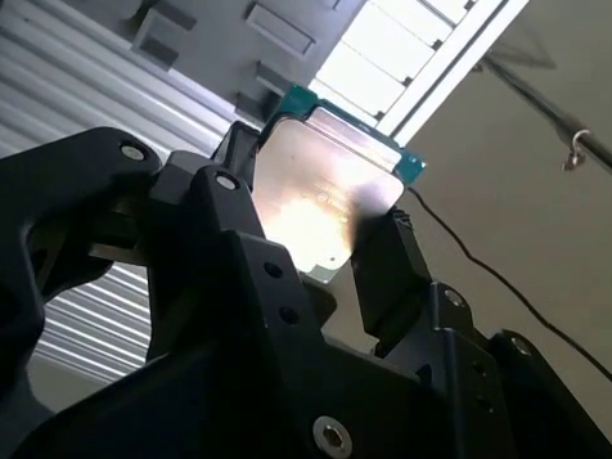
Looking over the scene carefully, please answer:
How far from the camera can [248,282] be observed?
8.0 centimetres

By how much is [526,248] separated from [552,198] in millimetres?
191

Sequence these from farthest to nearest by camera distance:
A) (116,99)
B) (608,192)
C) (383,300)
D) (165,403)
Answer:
(608,192)
(116,99)
(383,300)
(165,403)

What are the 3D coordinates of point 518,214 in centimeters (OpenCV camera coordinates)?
(65.2, -4.8, 155.9)

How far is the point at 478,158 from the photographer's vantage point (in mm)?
1447

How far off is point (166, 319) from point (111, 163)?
0.032 m

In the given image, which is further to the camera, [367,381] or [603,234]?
[603,234]

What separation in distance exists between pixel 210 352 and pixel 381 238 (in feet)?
0.268

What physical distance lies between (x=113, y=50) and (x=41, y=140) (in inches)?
4.69

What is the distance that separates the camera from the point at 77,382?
66.9cm

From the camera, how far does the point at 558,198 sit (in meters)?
1.527

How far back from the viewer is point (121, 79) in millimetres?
441

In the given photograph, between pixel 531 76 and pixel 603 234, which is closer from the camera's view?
pixel 531 76

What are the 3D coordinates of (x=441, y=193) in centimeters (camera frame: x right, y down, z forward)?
(40.3, -10.8, 151.3)

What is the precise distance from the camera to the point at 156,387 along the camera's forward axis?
6.7 cm

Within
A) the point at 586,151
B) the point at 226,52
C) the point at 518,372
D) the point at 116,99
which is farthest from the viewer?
the point at 586,151

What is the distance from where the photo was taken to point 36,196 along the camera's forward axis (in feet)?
0.265

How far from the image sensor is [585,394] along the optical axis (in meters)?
2.082

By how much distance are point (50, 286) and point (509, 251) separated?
170.1 centimetres

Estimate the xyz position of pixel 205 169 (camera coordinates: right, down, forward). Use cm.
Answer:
(-2.2, -1.3, 10.8)

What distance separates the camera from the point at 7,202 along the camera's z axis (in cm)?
7.6

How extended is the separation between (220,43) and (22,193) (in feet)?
1.222

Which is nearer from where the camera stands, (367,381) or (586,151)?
(367,381)
